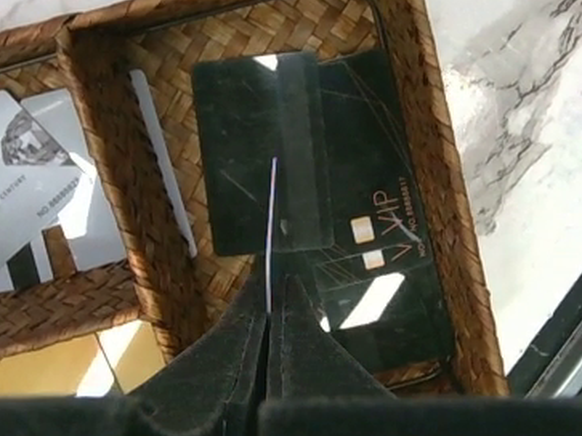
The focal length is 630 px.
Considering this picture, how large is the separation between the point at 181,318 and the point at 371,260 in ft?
0.30

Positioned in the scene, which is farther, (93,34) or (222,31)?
(222,31)

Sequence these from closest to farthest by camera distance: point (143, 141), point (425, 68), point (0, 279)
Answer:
1. point (425, 68)
2. point (143, 141)
3. point (0, 279)

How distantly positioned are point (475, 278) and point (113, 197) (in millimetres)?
122

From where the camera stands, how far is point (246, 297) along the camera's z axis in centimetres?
12.4

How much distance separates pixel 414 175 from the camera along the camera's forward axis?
0.903 ft

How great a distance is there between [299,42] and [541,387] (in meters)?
0.21

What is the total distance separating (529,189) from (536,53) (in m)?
0.06

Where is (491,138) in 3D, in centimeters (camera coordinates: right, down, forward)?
(9.0, -3.6, 28.0)

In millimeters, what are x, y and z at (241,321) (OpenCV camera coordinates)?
(-9, 18, 109)

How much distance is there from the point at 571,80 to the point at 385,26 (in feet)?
0.30

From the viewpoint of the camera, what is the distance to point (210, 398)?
0.257ft

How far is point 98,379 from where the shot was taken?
0.29m

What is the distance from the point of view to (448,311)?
0.952 feet

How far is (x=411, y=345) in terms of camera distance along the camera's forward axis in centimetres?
29.5

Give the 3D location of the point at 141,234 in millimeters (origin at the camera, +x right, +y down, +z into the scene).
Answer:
(-50, 6, 212)

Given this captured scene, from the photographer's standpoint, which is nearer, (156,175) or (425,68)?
(425,68)

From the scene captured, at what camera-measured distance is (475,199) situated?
28.7cm

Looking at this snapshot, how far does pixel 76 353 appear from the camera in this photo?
28.9 cm

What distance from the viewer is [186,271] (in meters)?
0.27

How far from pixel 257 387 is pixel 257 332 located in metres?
0.02

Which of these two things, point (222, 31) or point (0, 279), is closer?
point (222, 31)

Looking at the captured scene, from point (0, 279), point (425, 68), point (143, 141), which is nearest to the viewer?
point (425, 68)
